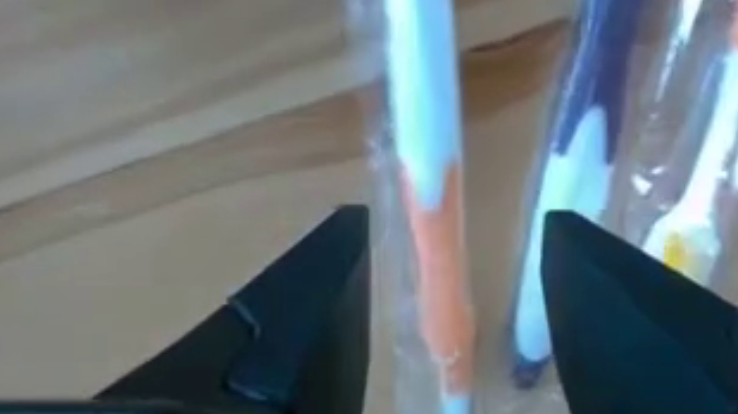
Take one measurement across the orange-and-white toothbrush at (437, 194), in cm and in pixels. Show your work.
Physical size ~ 1.2 cm
Endpoints: (402, 198), (459, 193)
Size in the image = sqrt((459 - 402)**2 + (198 - 193)**2) = 57 px
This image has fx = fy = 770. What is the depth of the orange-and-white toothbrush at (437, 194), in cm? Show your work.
Depth = focal length * physical size / size in the image = 770 * 1.2 / 57 = 16.2 cm
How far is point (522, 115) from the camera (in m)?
0.167
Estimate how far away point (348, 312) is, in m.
0.079
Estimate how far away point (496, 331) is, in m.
0.184
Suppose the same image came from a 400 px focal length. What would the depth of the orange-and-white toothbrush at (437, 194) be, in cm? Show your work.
Depth = focal length * physical size / size in the image = 400 * 1.2 / 57 = 8.4 cm
